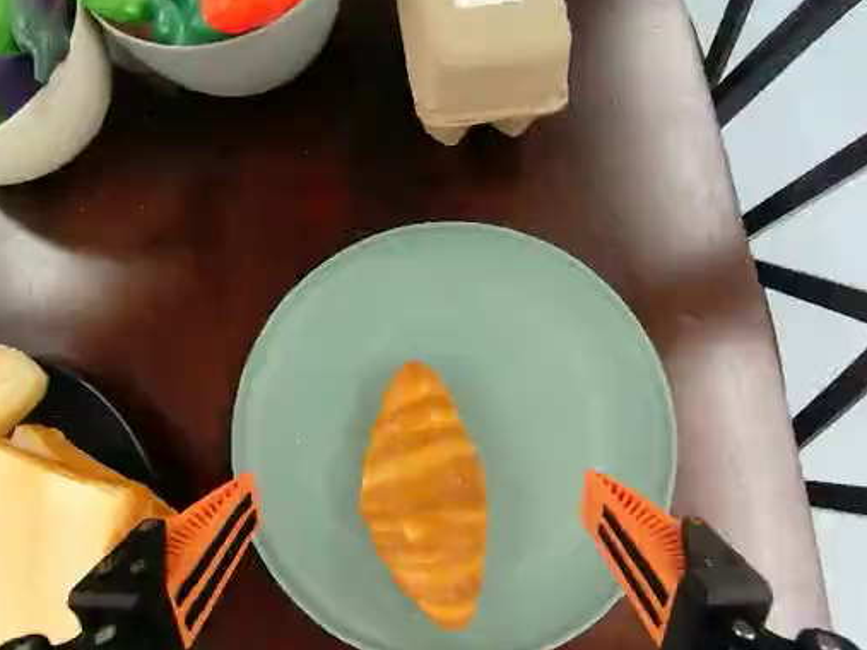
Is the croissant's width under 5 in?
yes
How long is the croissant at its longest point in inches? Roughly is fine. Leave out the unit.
5
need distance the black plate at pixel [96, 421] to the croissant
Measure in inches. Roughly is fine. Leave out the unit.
8
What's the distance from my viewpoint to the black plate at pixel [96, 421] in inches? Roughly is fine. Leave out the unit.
10
